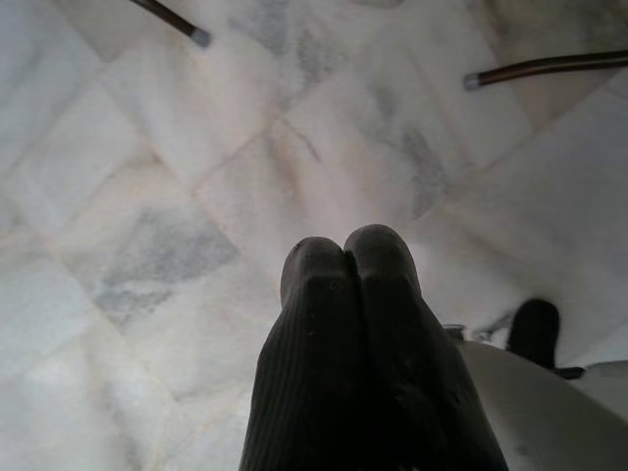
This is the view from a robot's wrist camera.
deeper object, the spot at pixel (360,264) vs the spot at pixel (553,301) = the spot at pixel (553,301)
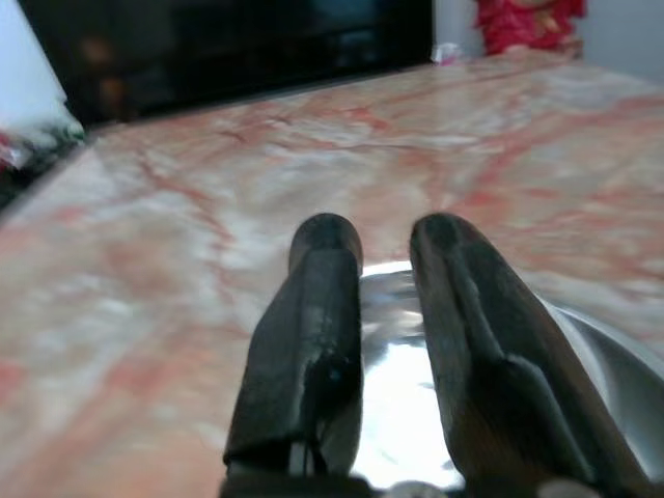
deeper object, the spot at pixel (167,214) vs the spot at pixel (261,465) = the spot at pixel (167,214)
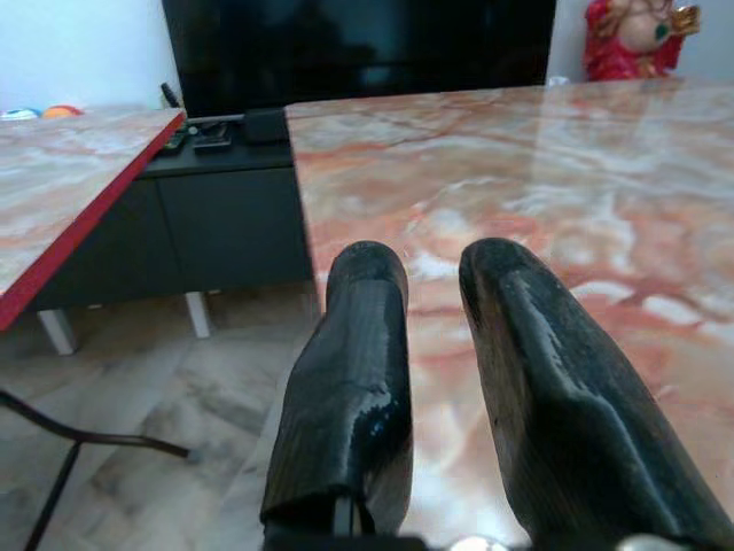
deeper object, the spot at pixel (53,225) vs the spot at pixel (680,262) = the spot at pixel (53,225)
